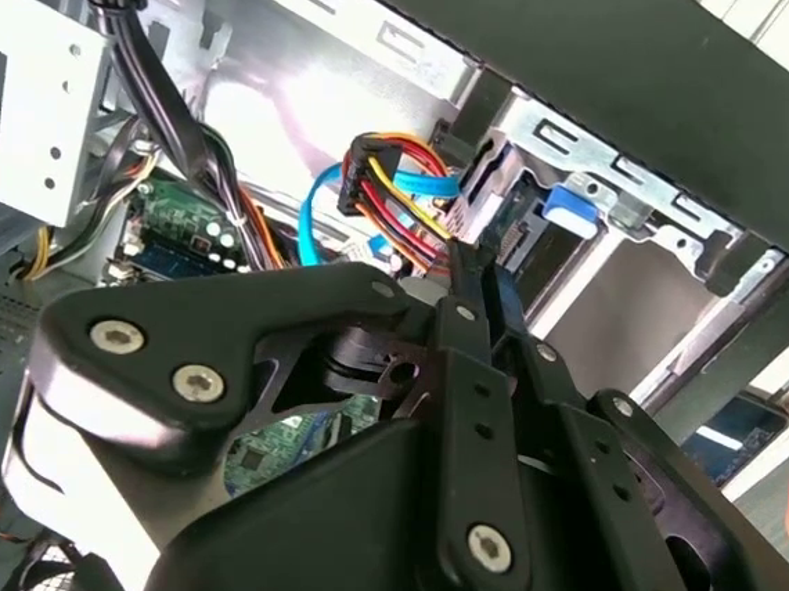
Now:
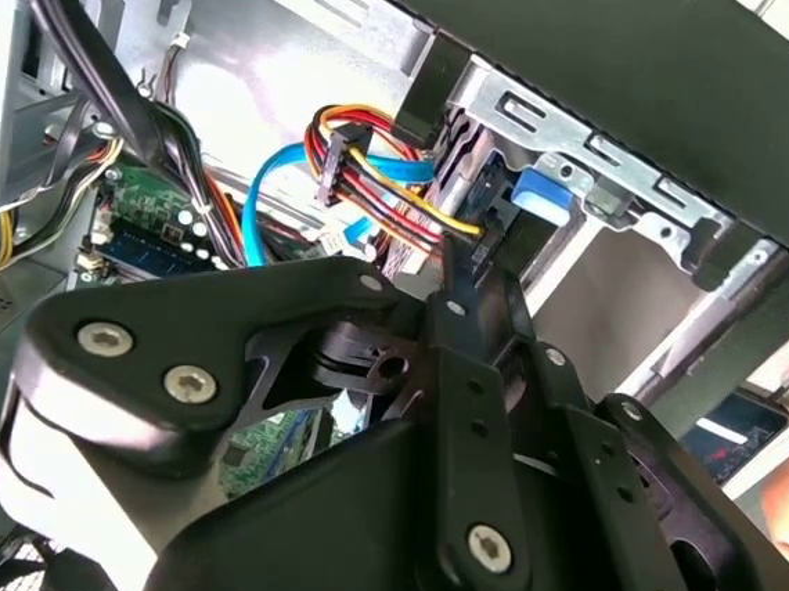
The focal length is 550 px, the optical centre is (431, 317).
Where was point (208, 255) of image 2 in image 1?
[234, 265]
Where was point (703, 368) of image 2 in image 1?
[716, 368]
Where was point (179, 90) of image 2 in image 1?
[207, 109]
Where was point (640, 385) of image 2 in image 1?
[656, 384]
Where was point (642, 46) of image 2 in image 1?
[665, 80]
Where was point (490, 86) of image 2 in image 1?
[529, 114]
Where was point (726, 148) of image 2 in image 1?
[738, 169]
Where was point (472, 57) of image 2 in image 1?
[513, 88]
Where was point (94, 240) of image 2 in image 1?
[127, 251]
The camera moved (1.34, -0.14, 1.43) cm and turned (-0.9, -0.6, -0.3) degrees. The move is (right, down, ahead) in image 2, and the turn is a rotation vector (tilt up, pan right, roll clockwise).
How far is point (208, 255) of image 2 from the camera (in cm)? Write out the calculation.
Match in image 1: (234, 265)
Lens distortion: small
Without the rotation = (234, 265) rotated by (0.9, 0.6, 0.3) degrees = (240, 255)
Parallax in x = 240 - 208 = 32 px
Pixels from centre = 240 - 431 = -191 px
Depth = (focal length * move right - pixels from centre * move ahead) / parallax = (550 * 1.34 - (-191) * 1.43) / 32 = (737 - (-273.13)) / 32 = 1010.13 / 32 = 31.6 cm
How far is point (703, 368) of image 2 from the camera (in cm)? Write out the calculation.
Match in image 1: (716, 368)
Lens distortion: small
Without the rotation = (716, 368) rotated by (0.9, 0.6, 0.3) degrees = (723, 361)
Parallax in x = 723 - 703 = 20 px
Pixels from centre = 723 - 431 = 292 px
Depth = (focal length * move right - pixels from centre * move ahead) / parallax = (550 * 1.34 - 292 * 1.43) / 20 = (737 - 417.56) / 20 = 319.44 / 20 = 16.0 cm
